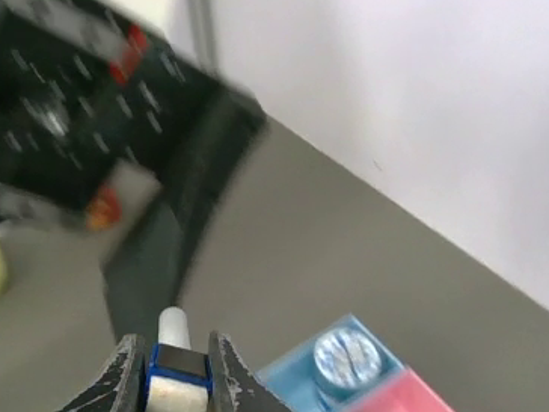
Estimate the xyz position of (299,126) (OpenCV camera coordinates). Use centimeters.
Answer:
(3.3, -11.4, 88.3)

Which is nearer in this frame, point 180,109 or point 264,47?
point 180,109

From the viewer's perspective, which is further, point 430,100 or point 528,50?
point 430,100

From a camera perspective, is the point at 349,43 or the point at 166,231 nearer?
the point at 166,231

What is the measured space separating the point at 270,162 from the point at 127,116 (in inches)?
24.93

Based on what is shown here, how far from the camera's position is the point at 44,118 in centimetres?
22.1

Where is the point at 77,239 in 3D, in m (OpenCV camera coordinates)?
(-0.265, 0.044, 0.772)

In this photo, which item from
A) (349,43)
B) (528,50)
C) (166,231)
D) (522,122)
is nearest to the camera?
(166,231)

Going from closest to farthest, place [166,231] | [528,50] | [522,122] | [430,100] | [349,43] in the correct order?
[166,231], [528,50], [522,122], [430,100], [349,43]

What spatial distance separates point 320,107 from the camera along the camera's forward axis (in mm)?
824

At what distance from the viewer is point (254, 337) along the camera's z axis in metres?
0.663

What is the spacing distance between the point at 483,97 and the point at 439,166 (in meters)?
0.113

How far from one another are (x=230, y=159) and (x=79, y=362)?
0.494 m

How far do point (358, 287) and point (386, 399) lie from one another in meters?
0.166

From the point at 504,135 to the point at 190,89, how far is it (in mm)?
456

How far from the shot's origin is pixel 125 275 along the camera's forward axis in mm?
245

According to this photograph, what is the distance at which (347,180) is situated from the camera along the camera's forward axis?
2.712ft

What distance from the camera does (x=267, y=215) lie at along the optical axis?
789 mm

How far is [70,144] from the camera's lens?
0.228 m

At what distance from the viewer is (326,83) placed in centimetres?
78.6

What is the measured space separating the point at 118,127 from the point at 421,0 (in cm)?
45.9

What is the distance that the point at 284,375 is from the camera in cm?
57.7

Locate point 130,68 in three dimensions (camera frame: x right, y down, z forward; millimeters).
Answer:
(-53, -50, 217)
